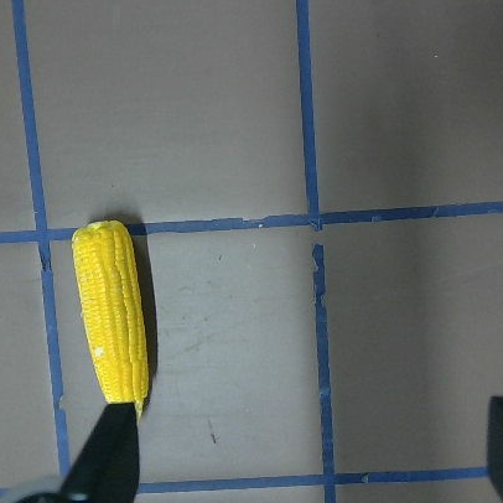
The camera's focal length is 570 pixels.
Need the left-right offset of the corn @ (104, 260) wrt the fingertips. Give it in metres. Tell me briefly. I'd say 0.145 m left.
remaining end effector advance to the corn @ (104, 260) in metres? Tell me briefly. Approx. 0.309 m.
